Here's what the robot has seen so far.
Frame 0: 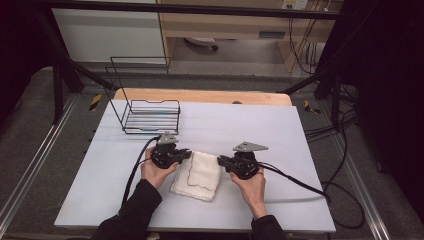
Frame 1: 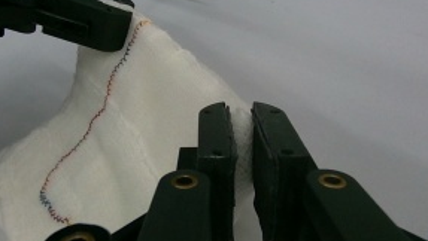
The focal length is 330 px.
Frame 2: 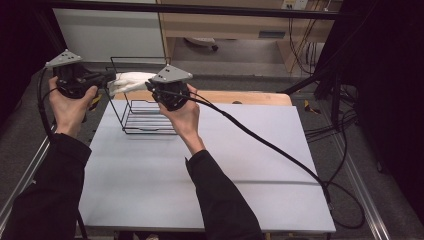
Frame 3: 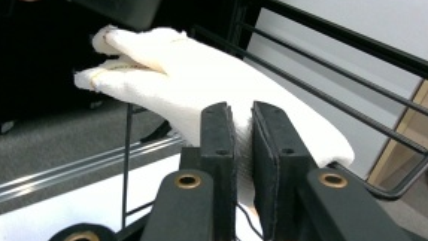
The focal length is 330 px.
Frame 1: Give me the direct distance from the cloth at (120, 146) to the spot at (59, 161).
2.0 inches
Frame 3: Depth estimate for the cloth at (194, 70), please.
5.4 inches
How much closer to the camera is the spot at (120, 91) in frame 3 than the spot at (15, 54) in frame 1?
4.9 inches
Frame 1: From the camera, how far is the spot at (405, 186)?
5.9 inches
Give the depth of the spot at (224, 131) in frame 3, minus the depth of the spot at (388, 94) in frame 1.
-3.6 inches
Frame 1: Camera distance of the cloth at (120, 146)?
6.9 inches
